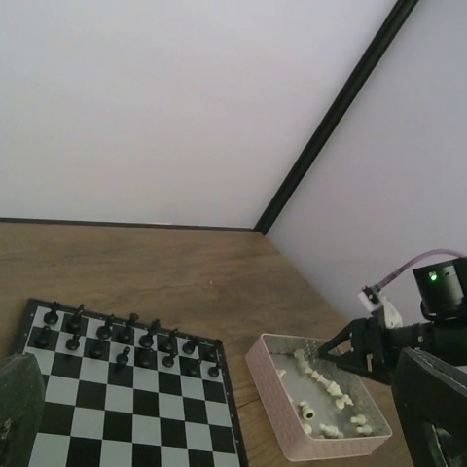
the board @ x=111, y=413 in-plane gripper correction = 11 cm to the left; 27 cm down
remaining stroke from the gripper tips to the board = 22 cm
